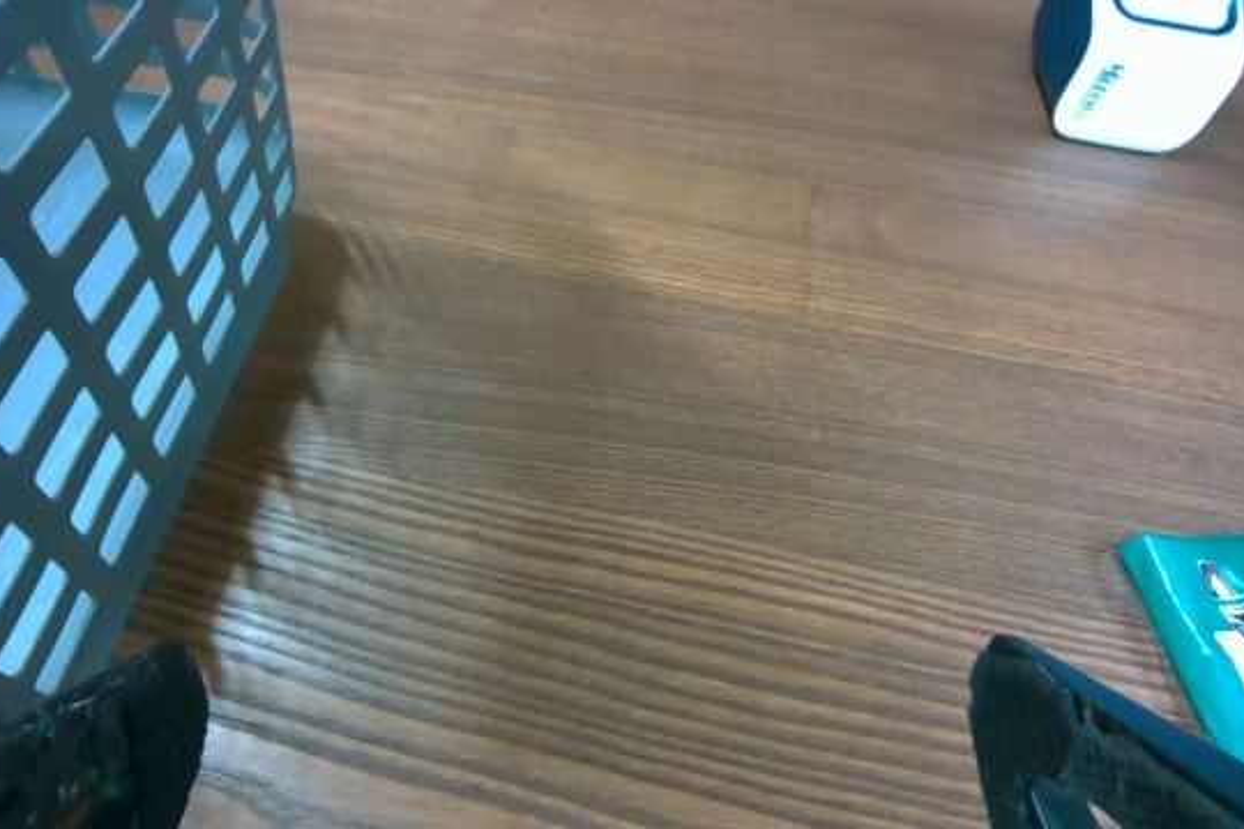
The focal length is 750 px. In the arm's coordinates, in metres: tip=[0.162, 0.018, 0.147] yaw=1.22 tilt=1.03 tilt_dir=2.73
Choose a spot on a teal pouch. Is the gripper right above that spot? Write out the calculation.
Teal pouch: pixel (1231, 590)
Spot straight below the gripper: (536, 807)
Gap right in the image ≈ 0.258 m
Gap up in the image ≈ 0.074 m
Image right, in the arm's axes = (cos(yaw), sin(yaw)) = (cos(1.22), sin(1.22)) = (0.344, 0.939)
Image up, in the arm's axes = (-sin(yaw), cos(yaw)) = (-0.939, 0.344)
Move = gap right × image right + gap up × image up = 0.258 × (0.344, 0.939) + 0.074 × (-0.939, 0.344) = (0.019, 0.268) m
New position = tip + move = (0.162, 0.018) + (0.019, 0.268) = (0.181, 0.286) m
Distance to move = √(0.019² + 0.268²) = 0.269 m
Lined up (within 0.02 m)? 0.269 ≥ 0.02, so no
